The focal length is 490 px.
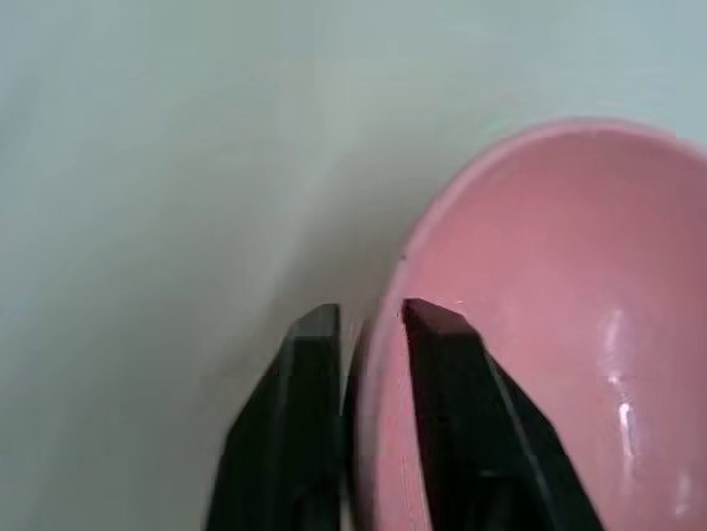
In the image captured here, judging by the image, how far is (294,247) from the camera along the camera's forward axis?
0.14 m

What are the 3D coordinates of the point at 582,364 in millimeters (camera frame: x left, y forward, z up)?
(-66, 139, -28)

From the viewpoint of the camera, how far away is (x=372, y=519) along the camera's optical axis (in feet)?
0.23

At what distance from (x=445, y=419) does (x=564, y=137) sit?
62mm

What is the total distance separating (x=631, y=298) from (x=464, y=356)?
92 mm

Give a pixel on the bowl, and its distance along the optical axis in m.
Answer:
(581,352), 0.139 m

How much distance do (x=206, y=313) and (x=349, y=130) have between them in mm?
74

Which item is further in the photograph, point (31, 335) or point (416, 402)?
point (31, 335)

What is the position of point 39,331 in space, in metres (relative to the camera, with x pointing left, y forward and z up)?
(0.080, 0.123, -0.017)

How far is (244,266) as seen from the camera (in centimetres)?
14.0

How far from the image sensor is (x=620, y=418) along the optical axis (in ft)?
0.47

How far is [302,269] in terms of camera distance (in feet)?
0.47

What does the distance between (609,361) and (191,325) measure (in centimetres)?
11.9

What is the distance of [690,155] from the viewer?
0.11m

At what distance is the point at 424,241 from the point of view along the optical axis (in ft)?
0.28

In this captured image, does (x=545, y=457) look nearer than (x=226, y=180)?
Yes

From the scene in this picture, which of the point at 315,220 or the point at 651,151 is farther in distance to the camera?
the point at 315,220

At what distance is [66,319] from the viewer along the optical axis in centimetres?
12.5
